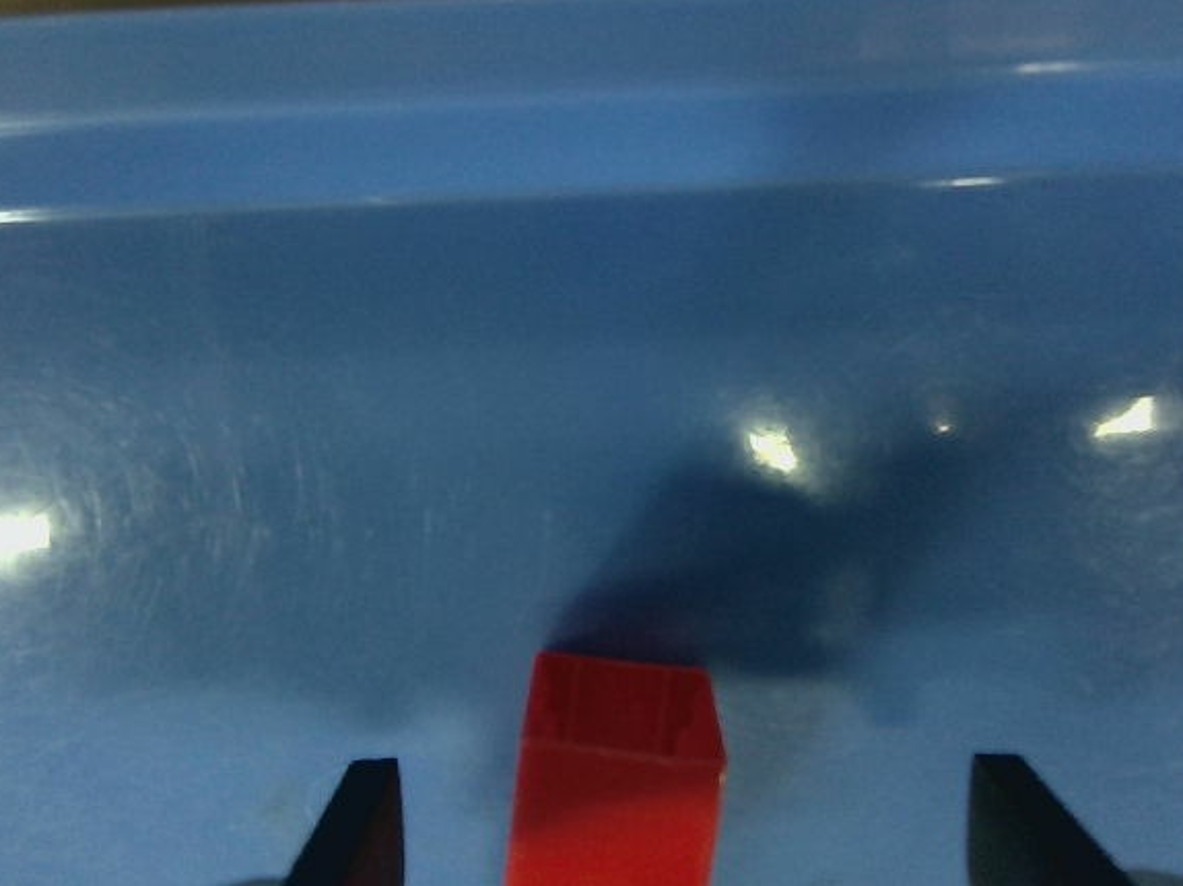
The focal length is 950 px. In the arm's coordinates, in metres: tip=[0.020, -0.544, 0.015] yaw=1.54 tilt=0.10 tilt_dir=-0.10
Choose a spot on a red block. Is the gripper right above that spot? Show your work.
Red block: at (623, 761)
Spot straight below the gripper: (691, 772)
Error right in the image ≈ -0.011 m
Error up in the image ≈ 0.012 m
Image right, in the arm's axes = (cos(yaw), sin(yaw)) = (cos(1.54), sin(1.54)) = (0.031, 1.000)
Image up, in the arm's axes = (-sin(yaw), cos(yaw)) = (-1.000, 0.031)
Move = error right × image right + error up × image up = -0.011 × (0.031, 1.000) + 0.012 × (-1.000, 0.031) = (-0.012, -0.011) m
Target = tip + move = (0.020, -0.544) + (-0.012, -0.011) = (0.008, -0.555) m
Length of the move = √((-0.012)² + (-0.011)²) = 0.016 m
Lined up (within 0.02 m)? 0.016 < 0.02, so yes
